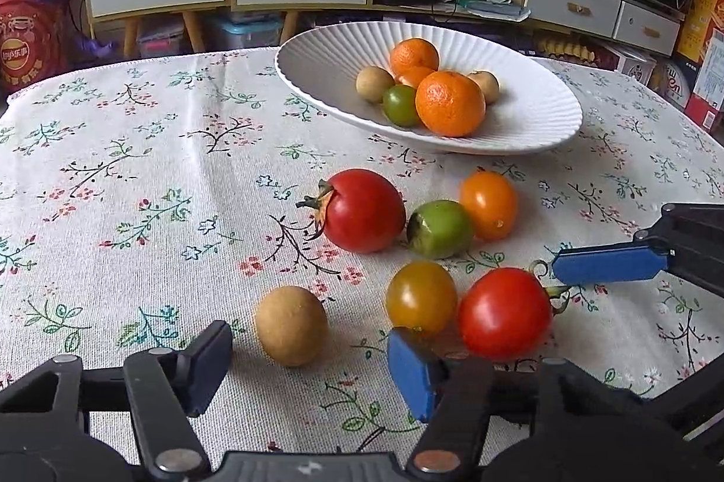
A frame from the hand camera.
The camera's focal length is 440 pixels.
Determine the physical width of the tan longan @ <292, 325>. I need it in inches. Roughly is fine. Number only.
1
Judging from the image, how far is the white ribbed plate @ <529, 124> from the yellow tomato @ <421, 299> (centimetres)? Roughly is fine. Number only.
17
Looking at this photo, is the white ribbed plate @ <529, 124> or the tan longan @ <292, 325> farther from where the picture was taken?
white ribbed plate
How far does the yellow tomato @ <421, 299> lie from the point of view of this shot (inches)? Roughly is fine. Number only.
6
